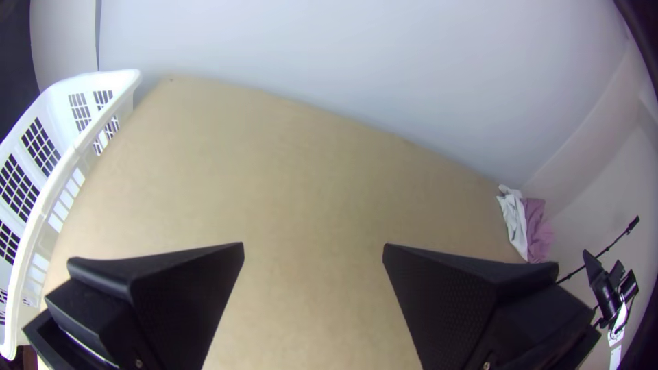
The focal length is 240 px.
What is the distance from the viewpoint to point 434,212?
16.88 inches

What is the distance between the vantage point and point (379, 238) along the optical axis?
1.116 ft

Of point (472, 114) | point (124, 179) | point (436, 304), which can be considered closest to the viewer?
point (436, 304)

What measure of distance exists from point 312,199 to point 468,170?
577 millimetres

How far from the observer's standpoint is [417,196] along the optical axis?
1.436ft

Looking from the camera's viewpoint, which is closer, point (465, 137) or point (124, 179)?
point (124, 179)

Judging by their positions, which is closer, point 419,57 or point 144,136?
point 144,136

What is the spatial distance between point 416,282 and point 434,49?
23.76 inches

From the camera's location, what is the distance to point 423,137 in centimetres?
68.0

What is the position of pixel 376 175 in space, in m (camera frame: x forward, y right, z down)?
(0.428, 0.120, -0.026)

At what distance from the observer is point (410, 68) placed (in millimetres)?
509

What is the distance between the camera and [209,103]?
0.390m

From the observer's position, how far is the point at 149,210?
9.50 inches

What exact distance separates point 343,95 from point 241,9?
0.342m

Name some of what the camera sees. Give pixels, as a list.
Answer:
- purple cloth [538,230]

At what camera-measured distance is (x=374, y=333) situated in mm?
248

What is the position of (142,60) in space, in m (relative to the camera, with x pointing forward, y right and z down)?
(0.467, -0.481, -0.366)

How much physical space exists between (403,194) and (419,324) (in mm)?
381
